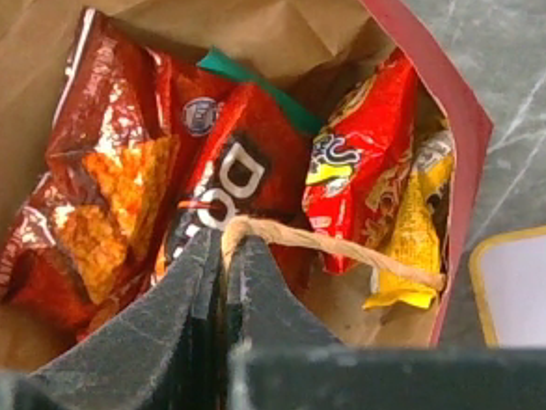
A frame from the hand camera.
The depth at the red packet @ (368,150) is 39.3 cm.
Seen from the camera, pixel (159,211) lies at a depth of 40.7 cm.
The direct distance between pixel (198,138) and the red packet @ (368,150) works out to 9.3 cm.
Taking depth into account, pixel (159,211) and pixel (274,107) are 8.7 cm apart.
From where the picture was taken, pixel (2,25) is about 38.7 cm away.
The image puts pixel (489,123) at a depth of 45.2 cm.
